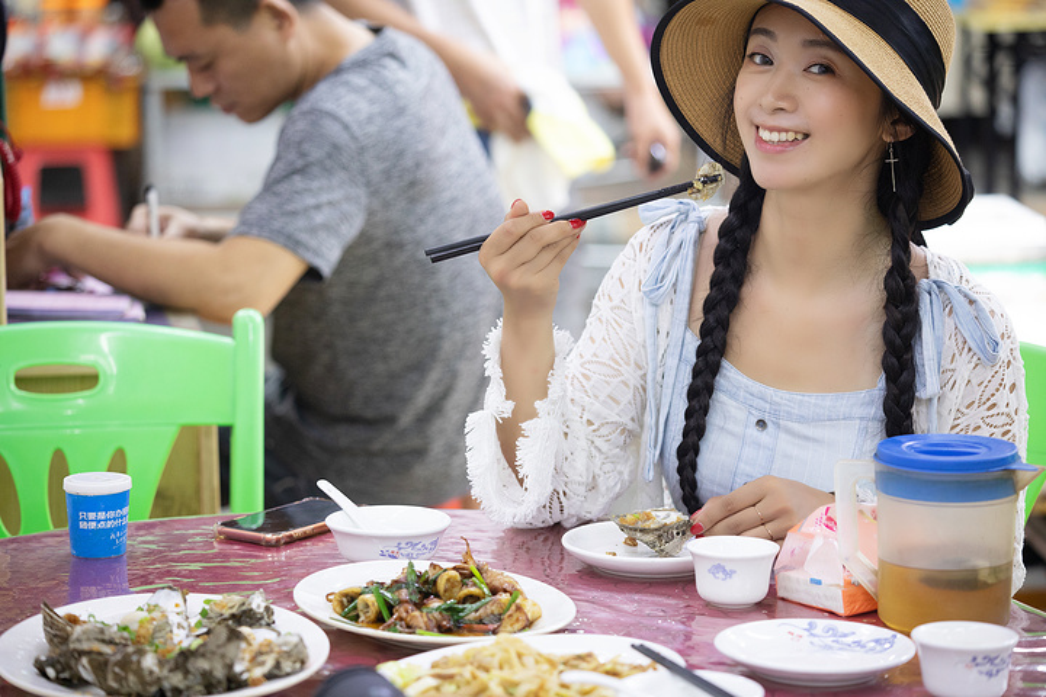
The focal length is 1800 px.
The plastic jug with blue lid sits 1.54 metres from the camera.
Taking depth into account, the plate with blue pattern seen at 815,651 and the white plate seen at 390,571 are 0.41 metres apart.
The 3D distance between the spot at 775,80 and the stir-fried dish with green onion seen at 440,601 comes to 0.77 metres.
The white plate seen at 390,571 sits 1.69 metres from the camera.
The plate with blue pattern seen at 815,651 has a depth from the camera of 1.51 metres.
